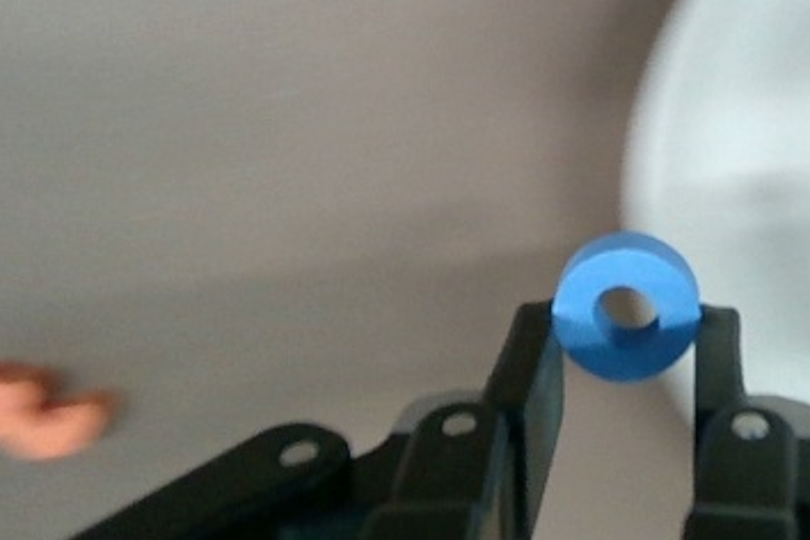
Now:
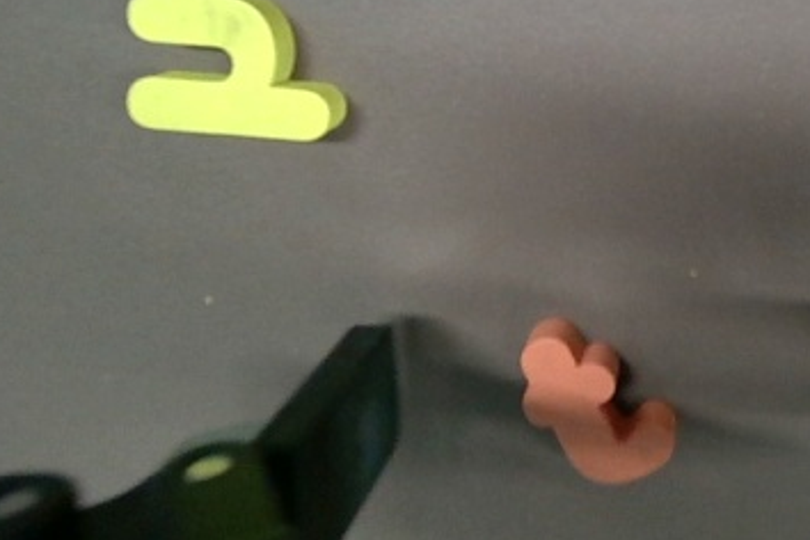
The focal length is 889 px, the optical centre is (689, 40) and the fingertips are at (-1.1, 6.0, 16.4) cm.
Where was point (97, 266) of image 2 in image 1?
out of view
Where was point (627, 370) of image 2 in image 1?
[63, 376]
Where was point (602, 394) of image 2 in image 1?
[37, 398]
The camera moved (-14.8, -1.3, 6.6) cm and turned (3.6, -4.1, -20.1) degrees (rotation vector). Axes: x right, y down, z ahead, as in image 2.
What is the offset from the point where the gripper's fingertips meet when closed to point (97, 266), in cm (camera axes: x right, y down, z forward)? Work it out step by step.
Match in image 1: out of view, so can't triangulate
Depth ≈ 15.6 cm
Right of the camera = (x - centre x) × depth / focal length = (97 - 689) × 15.6 / 889 = -10.4 cm
Down from the camera = (y - centre y) × depth / focal length = (266 - 40) × 15.6 / 889 = 4.0 cm
From the fingertips = (right, down, depth) - fingertips = (-10.4, 4.0, 15.6) - (-1.1, 6.0, 16.4) = (-9.3, -2.0, -0.8) cm
Is that point where the fingertips would close? no
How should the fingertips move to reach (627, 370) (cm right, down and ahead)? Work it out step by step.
Match in image 1: (63, 376)
Lens distortion: small
Corrected for the turn = (63, 376) rotated by (-3.6, 4.1, 20.1) degrees = (61, 202)
Parallax in x = 61 - 627 = -566 px
Pixels from centre = 61 - 689 = -628 px
Depth = (focal length × move right - pixels from centre × move ahead) / parallax = (889 × (-14.8) - (-628) × 6.6) / (-566) = (-13157.2 - (-4144.8)) / (-566) = -9012.4 / (-566) = 15.9 cm
Right of the camera = (x - centre x) × depth / focal length = (627 - 689) × 15.9 / 889 = -1.1 cm
Down from the camera = (y - centre y) × depth / focal length = (370 - 40) × 15.9 / 889 = 5.9 cm
From the fingertips = (right, down, depth) - fingertips = (-1.1, 5.9, 15.9) - (-1.1, 6.0, 16.4) = (0.0, -0.1, -0.5) cm
Is that point where the fingertips would close? yes
